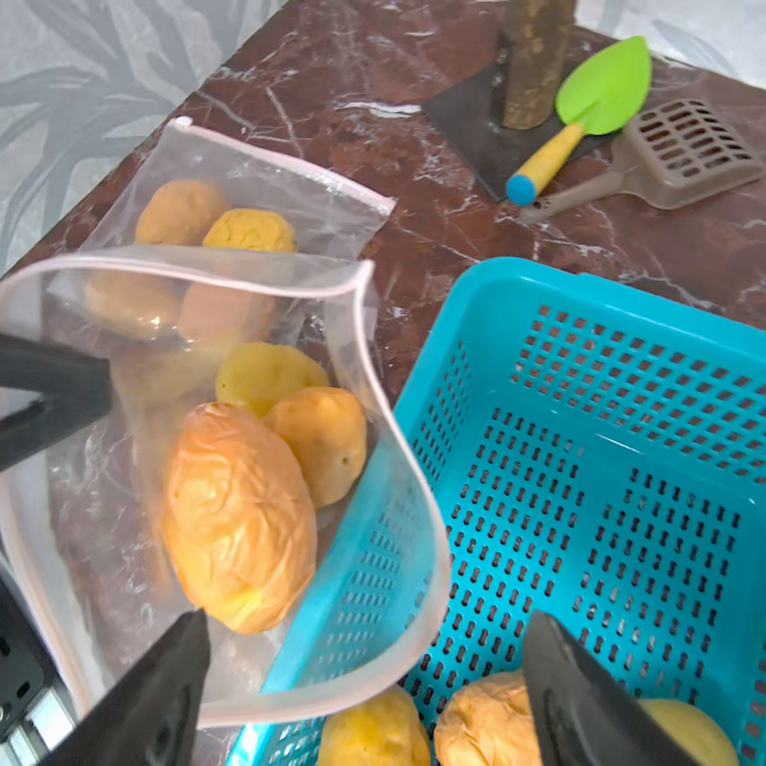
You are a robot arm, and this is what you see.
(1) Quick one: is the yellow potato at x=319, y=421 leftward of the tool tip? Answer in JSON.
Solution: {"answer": true}
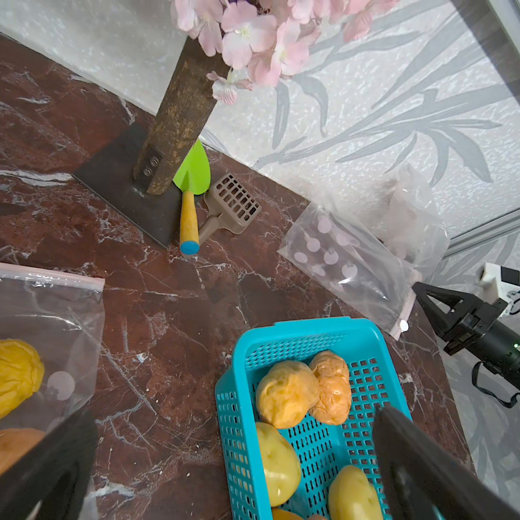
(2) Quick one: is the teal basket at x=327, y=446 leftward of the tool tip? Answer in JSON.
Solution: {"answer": false}
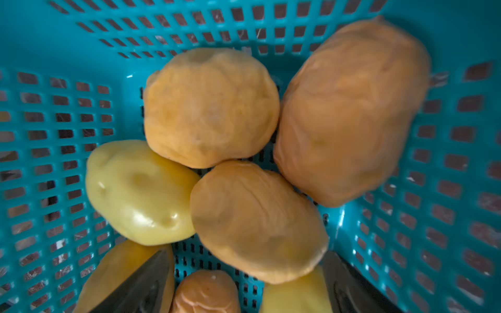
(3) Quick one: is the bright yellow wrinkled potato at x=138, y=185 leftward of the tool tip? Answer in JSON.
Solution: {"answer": true}
